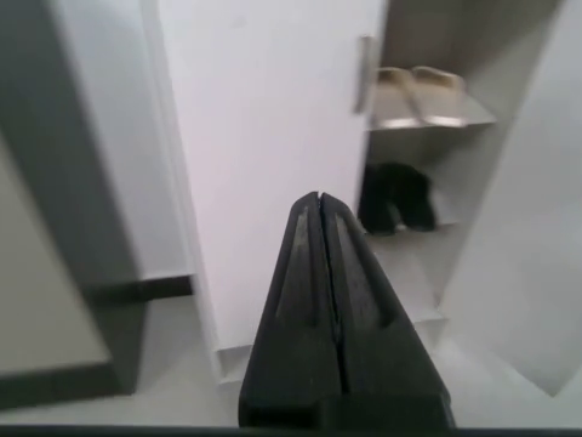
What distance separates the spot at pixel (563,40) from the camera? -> About 439 mm
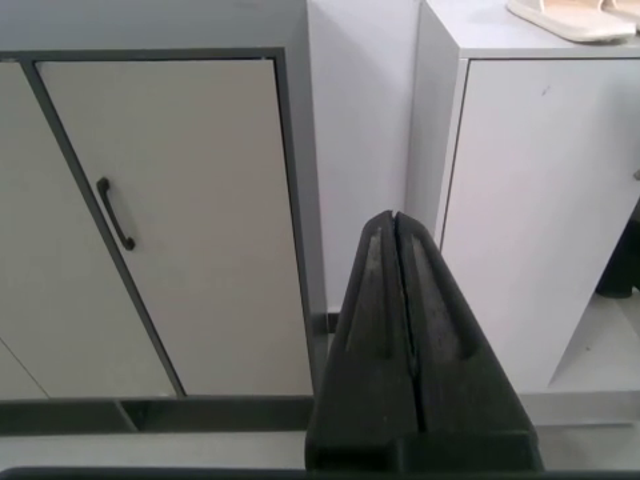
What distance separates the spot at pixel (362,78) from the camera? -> About 630 mm
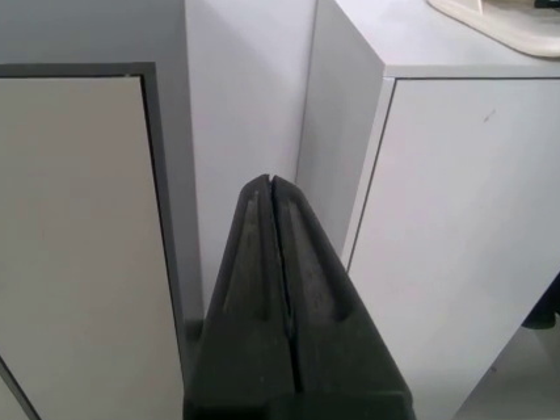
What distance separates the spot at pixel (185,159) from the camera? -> About 469 mm
